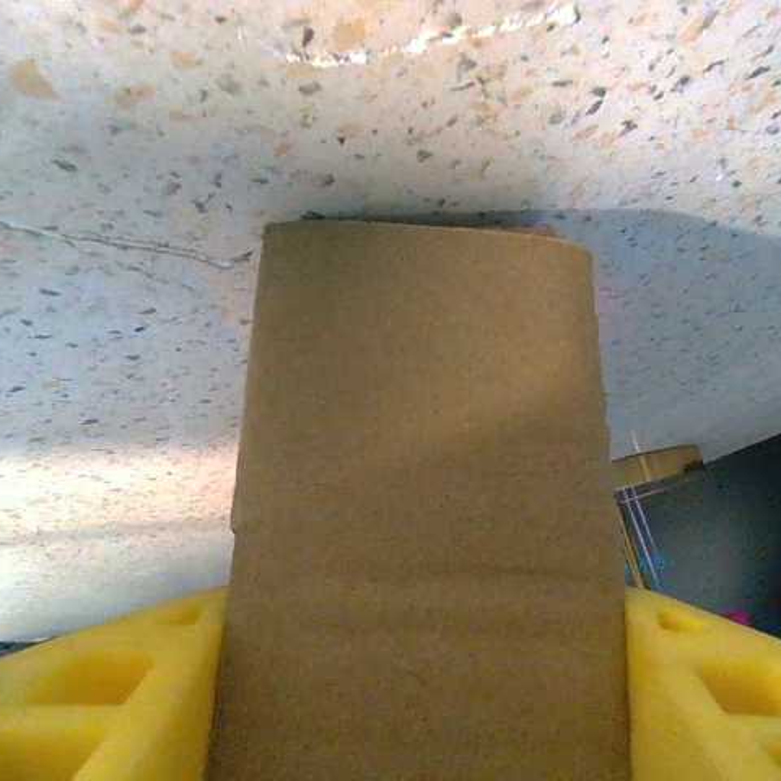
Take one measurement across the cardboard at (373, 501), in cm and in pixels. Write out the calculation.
Physical size ≈ 5.1 cm
Edge pixels: (235, 501), (612, 501)
Apparent size = 612 − 235 = 377 px
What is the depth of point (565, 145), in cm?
10.1
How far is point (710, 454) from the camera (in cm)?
58.2
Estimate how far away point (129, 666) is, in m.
0.07
